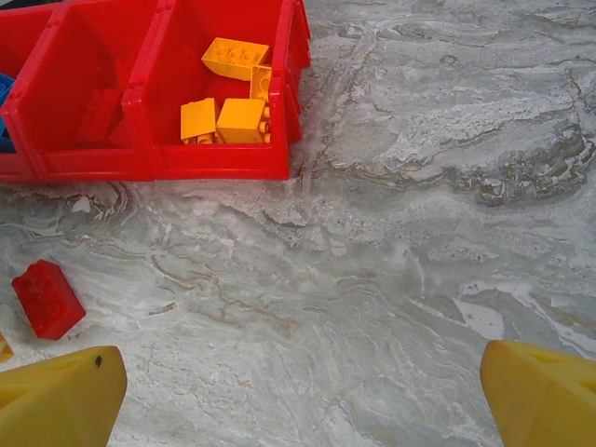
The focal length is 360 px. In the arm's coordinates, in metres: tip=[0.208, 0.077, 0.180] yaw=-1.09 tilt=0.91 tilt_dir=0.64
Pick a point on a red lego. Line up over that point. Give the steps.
Red lego: at (52, 307)
Where the gripper would land: (356, 383)
Gap right in the picture ≈ -0.238 m
Gap up in the picture ≈ 0.061 m
Picture right, in the arm's axes = (cos(yaw), sin(yaw)) = (cos(-1.09), sin(-1.09)) = (0.462, -0.887)
Picture up, in the arm's axes = (-sin(yaw), cos(yaw)) = (0.887, 0.462)
Move = gap right × picture right + gap up × picture up = -0.238 × (0.462, -0.887) + 0.061 × (0.887, 0.462) = (-0.056, 0.239) m
New position = tip + move = (0.208, 0.077) + (-0.056, 0.239) = (0.152, 0.316) m
Distance to move = √((-0.056)² + 0.239²) = 0.245 m
Lined up before moving (within 0.02 m)? 0.245 ≥ 0.02, so no
